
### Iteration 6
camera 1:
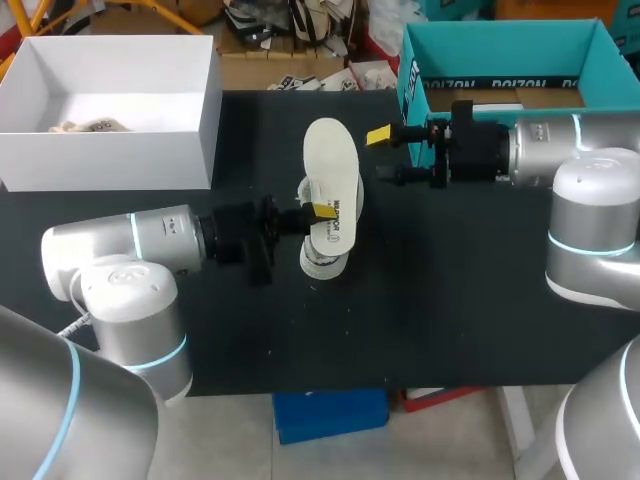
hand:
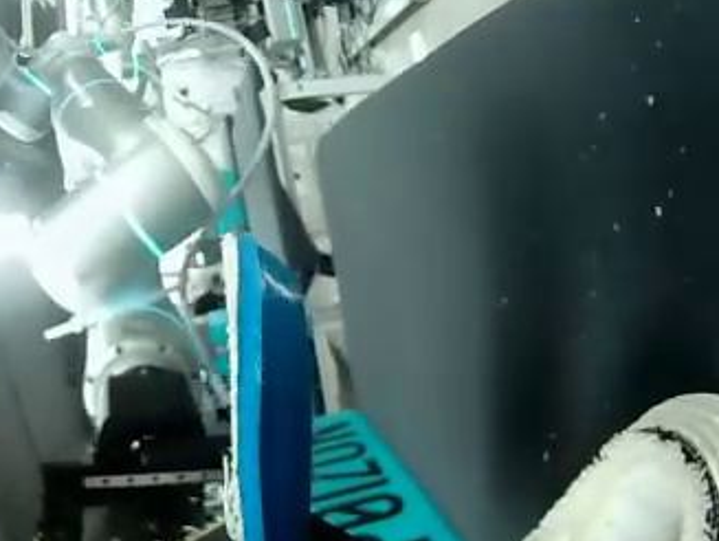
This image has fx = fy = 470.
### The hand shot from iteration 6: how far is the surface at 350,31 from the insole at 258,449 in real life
2.44 m

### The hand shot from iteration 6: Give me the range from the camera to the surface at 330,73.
2.88 m


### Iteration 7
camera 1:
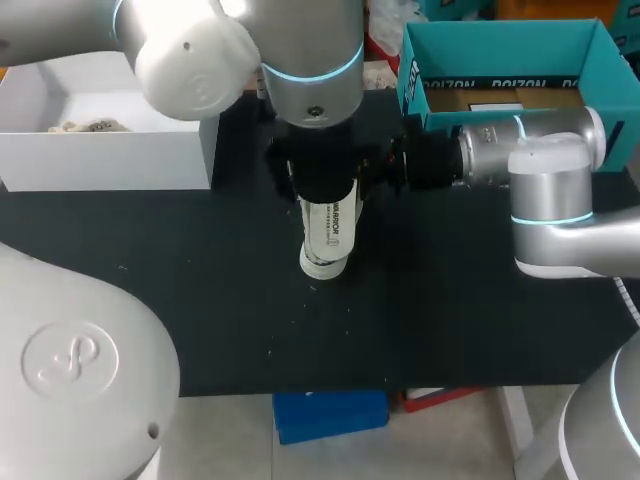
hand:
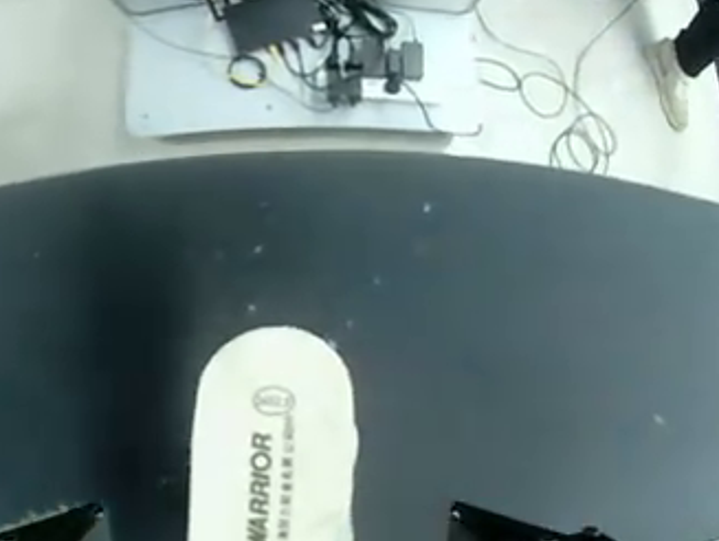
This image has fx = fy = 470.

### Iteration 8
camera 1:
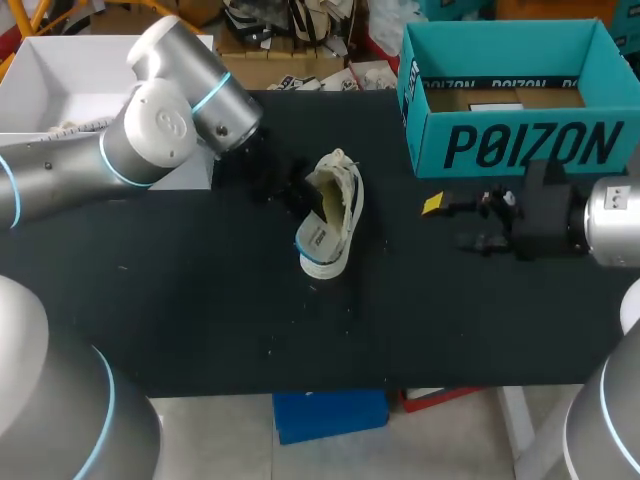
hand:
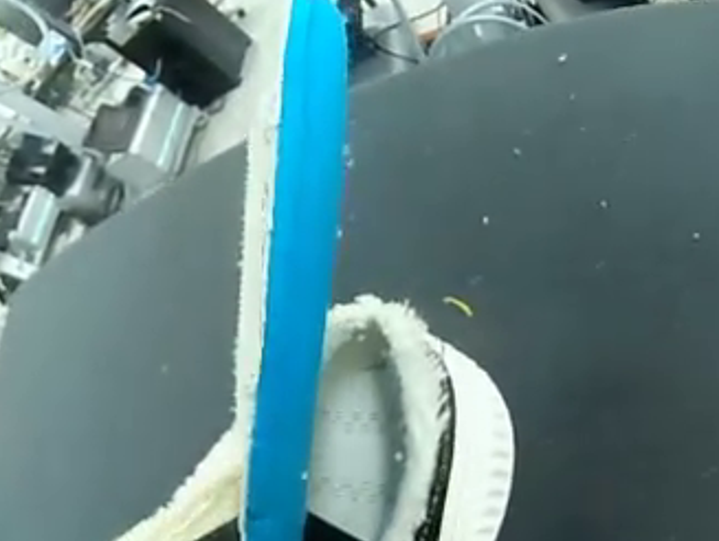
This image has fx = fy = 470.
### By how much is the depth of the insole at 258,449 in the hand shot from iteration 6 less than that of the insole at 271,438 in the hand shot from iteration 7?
0.10 m

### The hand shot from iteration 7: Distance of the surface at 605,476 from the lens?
0.36 m

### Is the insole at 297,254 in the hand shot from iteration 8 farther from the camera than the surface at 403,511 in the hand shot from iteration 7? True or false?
false

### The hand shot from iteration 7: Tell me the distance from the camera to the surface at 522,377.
0.35 m

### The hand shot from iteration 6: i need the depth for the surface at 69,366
4.22 m

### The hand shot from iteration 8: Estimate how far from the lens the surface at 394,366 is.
0.13 m

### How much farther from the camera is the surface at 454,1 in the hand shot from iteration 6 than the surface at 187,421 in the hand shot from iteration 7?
1.06 m

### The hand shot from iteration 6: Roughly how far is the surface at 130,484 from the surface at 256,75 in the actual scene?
1.20 m

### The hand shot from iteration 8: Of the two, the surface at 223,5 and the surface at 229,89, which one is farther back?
the surface at 223,5

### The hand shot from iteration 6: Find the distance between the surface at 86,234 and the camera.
0.32 m

